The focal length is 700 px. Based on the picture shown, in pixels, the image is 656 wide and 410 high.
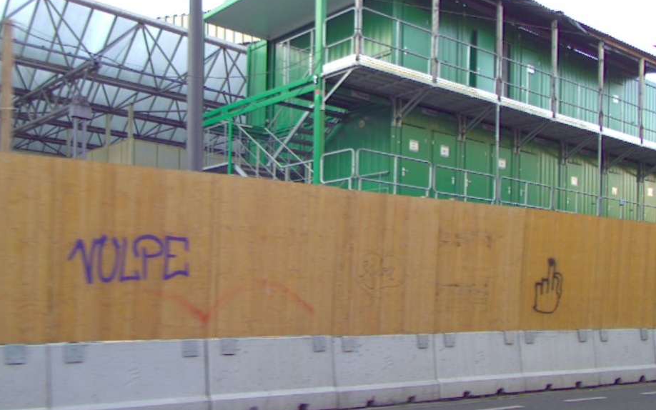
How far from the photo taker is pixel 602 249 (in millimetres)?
13857

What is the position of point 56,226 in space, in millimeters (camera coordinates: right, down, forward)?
(-3048, 208, 7603)

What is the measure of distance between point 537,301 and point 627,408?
298 centimetres

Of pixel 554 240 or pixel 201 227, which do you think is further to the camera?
pixel 554 240

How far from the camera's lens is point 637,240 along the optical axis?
14.6m

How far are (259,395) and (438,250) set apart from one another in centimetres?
388

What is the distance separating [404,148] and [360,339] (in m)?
8.06

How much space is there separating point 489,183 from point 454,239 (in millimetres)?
6877

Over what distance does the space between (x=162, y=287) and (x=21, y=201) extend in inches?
75.6

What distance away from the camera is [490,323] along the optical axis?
12.0m

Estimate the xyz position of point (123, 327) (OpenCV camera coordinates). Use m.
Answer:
(-2.43, 1.39, 8.05)

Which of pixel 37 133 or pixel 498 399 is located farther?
pixel 37 133

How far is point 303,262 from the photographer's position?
31.8ft

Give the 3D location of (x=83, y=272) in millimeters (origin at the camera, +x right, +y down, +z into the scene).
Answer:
(-2807, 726, 7771)

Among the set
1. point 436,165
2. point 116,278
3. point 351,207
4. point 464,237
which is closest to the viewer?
point 116,278

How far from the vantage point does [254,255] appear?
30.1 feet

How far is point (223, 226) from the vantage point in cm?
889

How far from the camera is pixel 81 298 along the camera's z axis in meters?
7.75

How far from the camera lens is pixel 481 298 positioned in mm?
11937

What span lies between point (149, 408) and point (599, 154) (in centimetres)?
1955

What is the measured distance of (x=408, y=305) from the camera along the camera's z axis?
1088 cm

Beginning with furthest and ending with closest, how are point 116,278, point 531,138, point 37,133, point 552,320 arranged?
point 37,133 → point 531,138 → point 552,320 → point 116,278

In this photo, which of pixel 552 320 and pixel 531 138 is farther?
pixel 531 138
